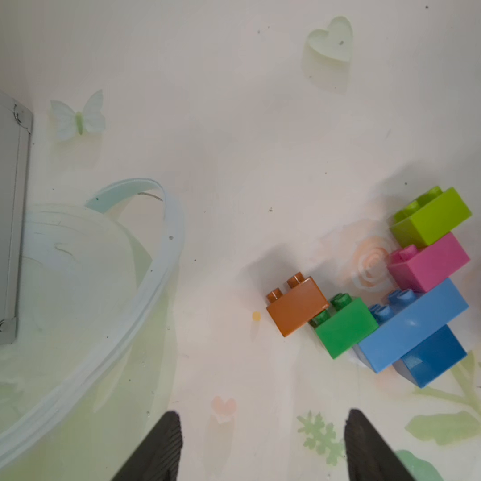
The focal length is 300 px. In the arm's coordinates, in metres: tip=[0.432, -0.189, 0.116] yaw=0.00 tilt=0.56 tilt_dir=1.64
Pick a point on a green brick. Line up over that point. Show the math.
Green brick: pixel (433, 214)
Spot straight below the gripper: (273, 352)
Gap right in the image ≈ 0.099 m
Gap up in the image ≈ 0.082 m
Image right, in the arm's axes = (cos(yaw), sin(yaw)) = (cos(0.00), sin(0.00)) = (1.000, 0.000)
Image up, in the arm's axes = (-sin(yaw), cos(yaw)) = (0.000, 1.000)
Move = gap right × image right + gap up × image up = 0.099 × (1.000, 0.000) + 0.082 × (0.000, 1.000) = (0.099, 0.082) m
New position = tip + move = (0.432, -0.189) + (0.099, 0.082) = (0.531, -0.107) m
Distance to move = √(0.099² + 0.082²) = 0.129 m
Lined up before moving (within 0.02 m)? 0.129 ≥ 0.02, so no
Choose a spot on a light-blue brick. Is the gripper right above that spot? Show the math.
Light-blue brick: pixel (413, 320)
Spot straight below the gripper: (273, 352)
Gap right in the image ≈ 0.083 m
Gap up in the image ≈ 0.023 m
Image right, in the arm's axes = (cos(yaw), sin(yaw)) = (cos(0.00), sin(0.00)) = (1.000, 0.000)
Image up, in the arm's axes = (-sin(yaw), cos(yaw)) = (0.000, 1.000)
Move = gap right × image right + gap up × image up = 0.083 × (1.000, 0.000) + 0.023 × (0.000, 1.000) = (0.083, 0.023) m
New position = tip + move = (0.432, -0.189) + (0.083, 0.023) = (0.515, -0.166) m
Distance to move = √(0.083² + 0.023²) = 0.086 m
Lined up (within 0.02 m)? 0.086 ≥ 0.02, so no
